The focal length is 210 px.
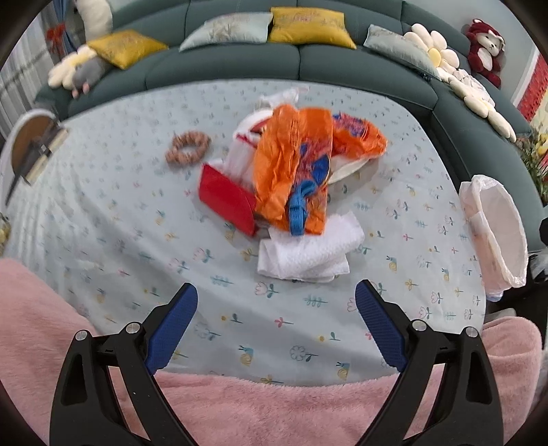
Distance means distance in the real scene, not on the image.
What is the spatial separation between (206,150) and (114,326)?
0.272 m

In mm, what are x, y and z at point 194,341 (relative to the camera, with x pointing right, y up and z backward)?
(-81, -119, -177)

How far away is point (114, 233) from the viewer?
0.745 feet

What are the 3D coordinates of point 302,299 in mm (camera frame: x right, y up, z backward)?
(28, -77, -203)

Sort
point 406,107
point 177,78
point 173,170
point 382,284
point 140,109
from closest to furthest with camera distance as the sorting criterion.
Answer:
point 382,284
point 173,170
point 140,109
point 177,78
point 406,107

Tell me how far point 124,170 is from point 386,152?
1.473 ft

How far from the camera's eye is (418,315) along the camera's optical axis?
0.189 meters

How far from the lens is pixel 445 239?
23.7 cm

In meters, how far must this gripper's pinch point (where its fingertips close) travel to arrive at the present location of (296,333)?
0.093

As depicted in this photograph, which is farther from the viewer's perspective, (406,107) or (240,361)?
(406,107)

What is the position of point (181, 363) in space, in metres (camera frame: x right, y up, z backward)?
(-0.094, -0.141, -0.164)

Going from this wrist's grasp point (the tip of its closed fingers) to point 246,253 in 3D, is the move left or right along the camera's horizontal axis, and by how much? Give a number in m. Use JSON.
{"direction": "left", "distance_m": 0.030}

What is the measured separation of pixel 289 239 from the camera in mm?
208

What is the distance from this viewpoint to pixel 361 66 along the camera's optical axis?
26.12 inches

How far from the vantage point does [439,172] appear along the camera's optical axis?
30.3 centimetres

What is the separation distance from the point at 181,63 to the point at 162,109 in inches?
22.37

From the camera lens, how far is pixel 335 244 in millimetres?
203

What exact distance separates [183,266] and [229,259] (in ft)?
0.173

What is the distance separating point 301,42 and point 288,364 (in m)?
1.147

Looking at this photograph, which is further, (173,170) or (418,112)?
(418,112)

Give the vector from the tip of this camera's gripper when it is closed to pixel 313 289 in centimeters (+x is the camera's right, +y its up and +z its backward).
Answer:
(4.1, -3.4, -7.7)

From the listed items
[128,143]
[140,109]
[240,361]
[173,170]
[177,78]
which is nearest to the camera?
[240,361]

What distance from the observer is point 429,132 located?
31.34 inches

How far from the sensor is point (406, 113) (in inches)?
15.68

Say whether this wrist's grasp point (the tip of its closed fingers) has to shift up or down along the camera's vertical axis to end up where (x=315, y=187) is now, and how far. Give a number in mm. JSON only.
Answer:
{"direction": "up", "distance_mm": 73}

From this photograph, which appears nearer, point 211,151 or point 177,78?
point 211,151

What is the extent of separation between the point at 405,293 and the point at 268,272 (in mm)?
163
